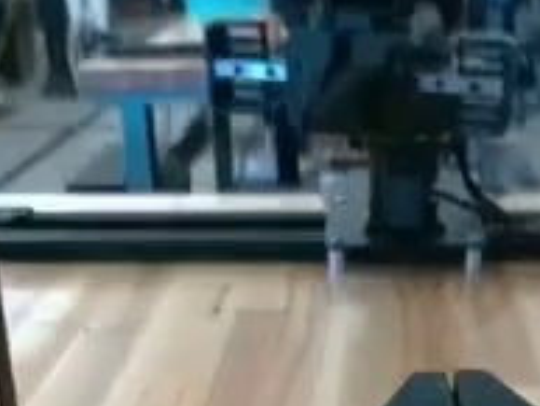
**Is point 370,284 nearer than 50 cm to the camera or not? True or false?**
false

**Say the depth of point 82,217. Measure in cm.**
about 80.9 cm

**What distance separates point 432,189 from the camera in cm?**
about 71.1 cm

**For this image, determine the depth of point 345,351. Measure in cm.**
about 57.5 cm

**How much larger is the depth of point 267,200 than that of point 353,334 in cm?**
about 23.9 cm

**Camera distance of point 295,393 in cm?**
about 52.8 cm

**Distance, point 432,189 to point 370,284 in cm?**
about 9.7 cm

